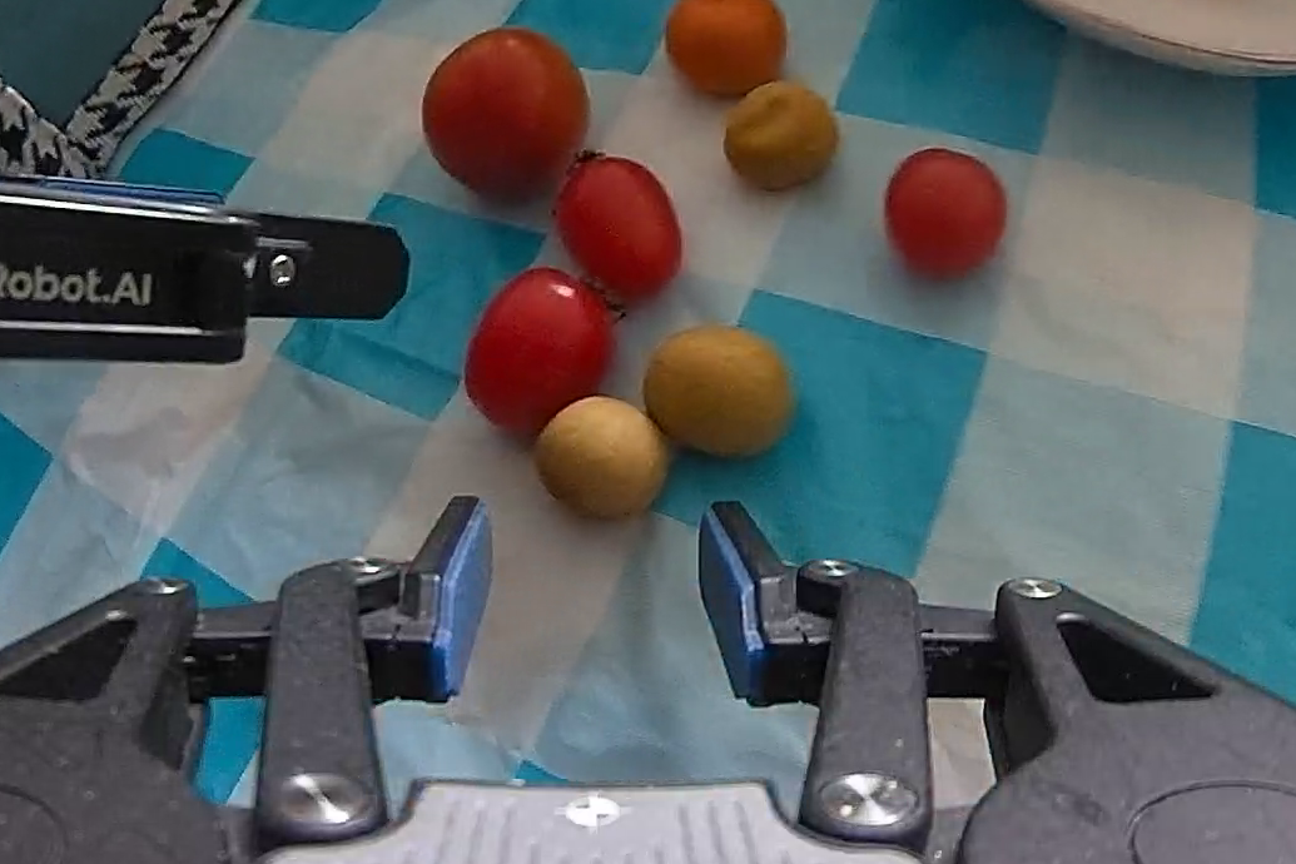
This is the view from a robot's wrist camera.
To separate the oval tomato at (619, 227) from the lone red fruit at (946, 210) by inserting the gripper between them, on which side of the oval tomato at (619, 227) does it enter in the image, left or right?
Right.
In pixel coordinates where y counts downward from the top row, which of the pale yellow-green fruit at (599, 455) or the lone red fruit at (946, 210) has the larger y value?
The pale yellow-green fruit.
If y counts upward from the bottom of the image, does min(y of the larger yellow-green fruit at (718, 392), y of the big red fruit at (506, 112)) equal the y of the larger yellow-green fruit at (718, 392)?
Yes.
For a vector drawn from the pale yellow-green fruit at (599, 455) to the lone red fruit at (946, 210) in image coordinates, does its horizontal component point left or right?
Right.
